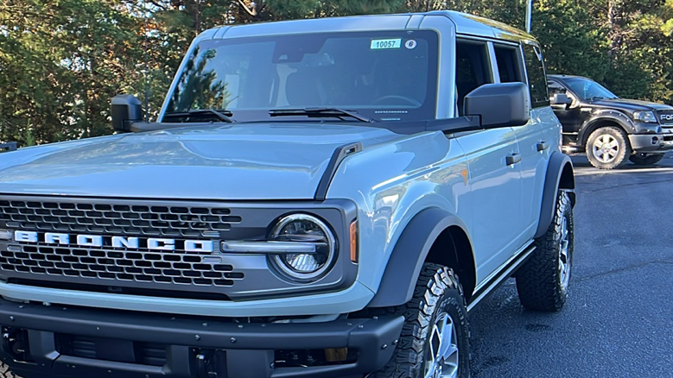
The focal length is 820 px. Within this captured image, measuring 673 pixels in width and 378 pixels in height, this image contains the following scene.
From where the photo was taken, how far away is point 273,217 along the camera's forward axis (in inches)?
109

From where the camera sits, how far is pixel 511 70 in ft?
17.9

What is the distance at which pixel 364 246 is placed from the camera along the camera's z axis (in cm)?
284

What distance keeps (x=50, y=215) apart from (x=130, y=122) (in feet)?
5.61

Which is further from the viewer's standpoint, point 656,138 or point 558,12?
point 558,12

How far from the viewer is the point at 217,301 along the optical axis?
284 cm

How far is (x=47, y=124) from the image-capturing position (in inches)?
703

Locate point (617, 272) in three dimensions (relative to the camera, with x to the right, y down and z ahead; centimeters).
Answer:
(256, 76, 737)

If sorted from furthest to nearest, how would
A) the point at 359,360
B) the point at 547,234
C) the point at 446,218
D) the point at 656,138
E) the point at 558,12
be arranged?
the point at 558,12 → the point at 656,138 → the point at 547,234 → the point at 446,218 → the point at 359,360

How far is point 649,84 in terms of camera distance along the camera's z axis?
35.9 meters

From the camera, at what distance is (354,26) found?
459cm

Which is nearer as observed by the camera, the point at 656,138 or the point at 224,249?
the point at 224,249

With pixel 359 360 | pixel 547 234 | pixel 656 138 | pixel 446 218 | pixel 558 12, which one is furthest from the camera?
pixel 558 12

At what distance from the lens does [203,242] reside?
2.83m

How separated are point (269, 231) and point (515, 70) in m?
3.23

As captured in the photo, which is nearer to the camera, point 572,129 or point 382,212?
point 382,212

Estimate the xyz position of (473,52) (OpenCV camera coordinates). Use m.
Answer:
(0.79, -0.78, 4.78)

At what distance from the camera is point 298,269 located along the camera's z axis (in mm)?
2807

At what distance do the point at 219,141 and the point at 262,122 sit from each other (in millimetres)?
715

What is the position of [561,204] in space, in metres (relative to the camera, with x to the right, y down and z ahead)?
(1.67, 0.12, 6.05)

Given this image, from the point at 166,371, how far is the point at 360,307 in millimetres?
706

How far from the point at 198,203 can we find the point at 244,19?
55.4 ft

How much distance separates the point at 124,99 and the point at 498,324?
292 cm
